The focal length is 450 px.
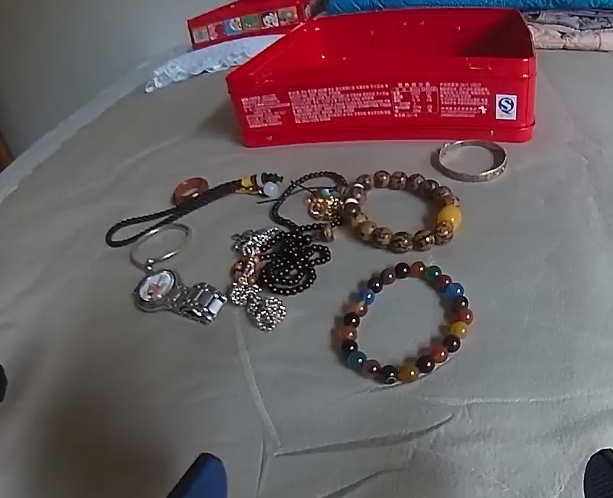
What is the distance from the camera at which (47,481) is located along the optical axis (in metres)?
0.180

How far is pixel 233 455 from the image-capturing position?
0.168m

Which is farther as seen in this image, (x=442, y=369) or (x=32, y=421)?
(x=32, y=421)

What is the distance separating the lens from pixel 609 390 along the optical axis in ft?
0.468

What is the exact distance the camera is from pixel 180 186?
1.148 ft

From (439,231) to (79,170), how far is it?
0.461m

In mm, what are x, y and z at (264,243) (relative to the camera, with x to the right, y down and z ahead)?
(-25, -3, 263)

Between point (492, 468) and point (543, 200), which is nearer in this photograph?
point (492, 468)

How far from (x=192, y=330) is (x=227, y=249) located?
65mm

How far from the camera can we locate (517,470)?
131 millimetres

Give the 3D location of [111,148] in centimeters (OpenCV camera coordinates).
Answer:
(-25.3, -13.4, 52.3)

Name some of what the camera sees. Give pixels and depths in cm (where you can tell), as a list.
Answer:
- silver bangle (470, 161)
- wristwatch (177, 293): 25.4 cm
- brown bead bracelet (405, 210)
- multicolour bead bracelet (403, 322)

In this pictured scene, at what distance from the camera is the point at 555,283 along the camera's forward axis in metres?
0.193

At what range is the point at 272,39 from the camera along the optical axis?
26.53 inches

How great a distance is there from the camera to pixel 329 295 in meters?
0.224

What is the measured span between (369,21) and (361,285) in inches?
15.85

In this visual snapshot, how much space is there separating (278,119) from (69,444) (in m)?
0.284

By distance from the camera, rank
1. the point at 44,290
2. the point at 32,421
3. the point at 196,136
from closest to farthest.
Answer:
the point at 32,421, the point at 44,290, the point at 196,136
